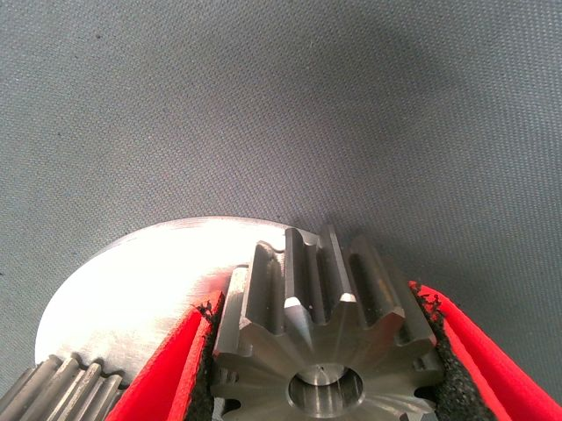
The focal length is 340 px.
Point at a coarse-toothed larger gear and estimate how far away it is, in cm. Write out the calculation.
Pixel: (327, 338)
Edges: (220, 324), (428, 324)
Apparent size = 428 − 220 = 208 px
Real size ≈ 4.5 cm
Distance from the camera = focal length × real size ÷ apparent size = 340 × 4.5 ÷ 208 = 7.4 cm
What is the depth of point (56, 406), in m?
0.10
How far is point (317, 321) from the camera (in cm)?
6.7
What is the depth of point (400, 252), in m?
0.10
